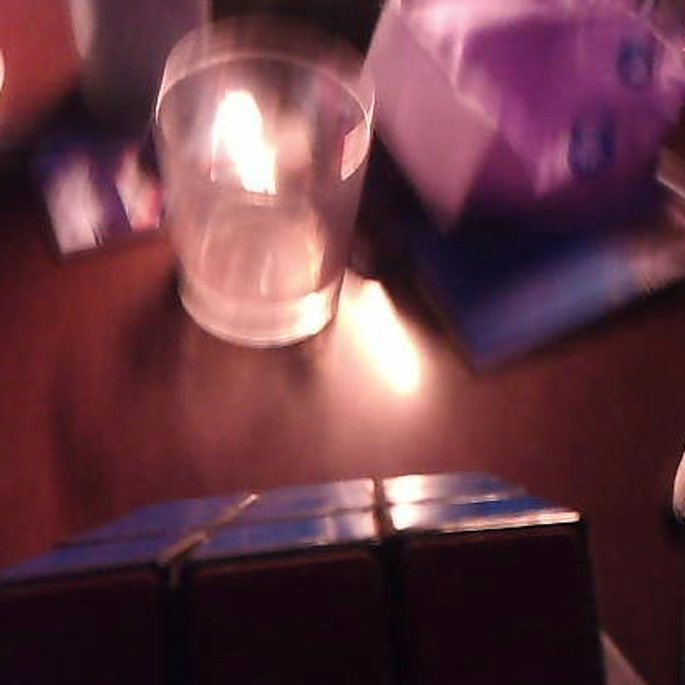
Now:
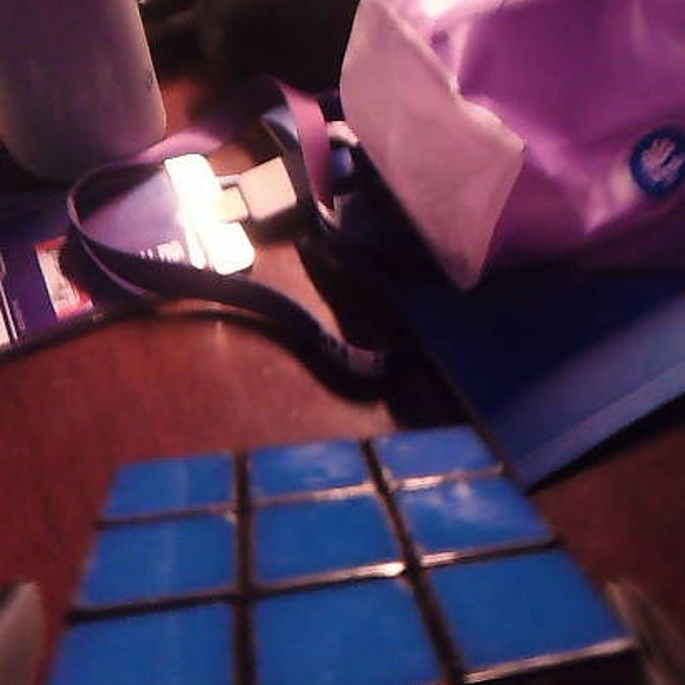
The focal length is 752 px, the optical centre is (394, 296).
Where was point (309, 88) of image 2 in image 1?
hidden
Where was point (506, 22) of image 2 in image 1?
[490, 43]
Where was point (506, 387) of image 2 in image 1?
[469, 305]
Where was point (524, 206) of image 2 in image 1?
[495, 171]
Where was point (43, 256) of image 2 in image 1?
[119, 184]
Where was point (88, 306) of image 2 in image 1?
[156, 223]
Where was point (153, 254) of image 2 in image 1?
hidden
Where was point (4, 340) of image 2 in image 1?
[91, 243]
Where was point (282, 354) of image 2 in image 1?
hidden
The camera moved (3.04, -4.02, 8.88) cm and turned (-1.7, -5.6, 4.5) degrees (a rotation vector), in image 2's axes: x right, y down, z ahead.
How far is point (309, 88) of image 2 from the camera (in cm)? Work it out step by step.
In image 1: hidden, so can't triangulate
Depth by eye ≈ 33.8 cm
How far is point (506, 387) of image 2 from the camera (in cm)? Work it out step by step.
In image 1: (469, 305)
Lens distortion: small
With the camera's turn undone = (469, 305) rotated by (1.7, 5.6, -4.5) degrees = (544, 274)
Disparity in y = 274 − 387 = -113 px
Pixels from centre = 274 − 296 = -22 px
Depth = (focal length × move down − pixels from centre × move ahead) / disparity = (752 × (-4.02) − (-22) × 8.88) / (-113) = (-3023.04 − (-195.36)) / (-113) = -2827.68 / (-113) = 25.0 cm
